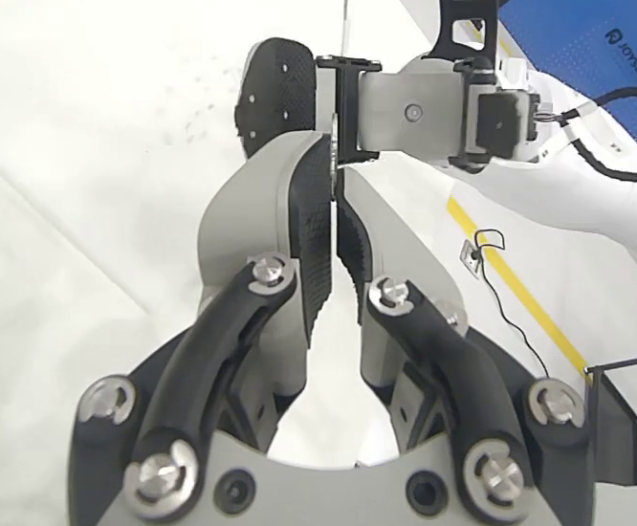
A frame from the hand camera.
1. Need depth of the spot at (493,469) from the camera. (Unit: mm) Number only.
68
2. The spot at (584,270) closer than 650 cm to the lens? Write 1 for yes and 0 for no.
1
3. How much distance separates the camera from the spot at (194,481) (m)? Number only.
0.065
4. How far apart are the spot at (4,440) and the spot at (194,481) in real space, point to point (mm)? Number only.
207
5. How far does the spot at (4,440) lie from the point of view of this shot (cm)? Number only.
22.2
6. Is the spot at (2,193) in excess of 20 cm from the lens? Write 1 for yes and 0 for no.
1
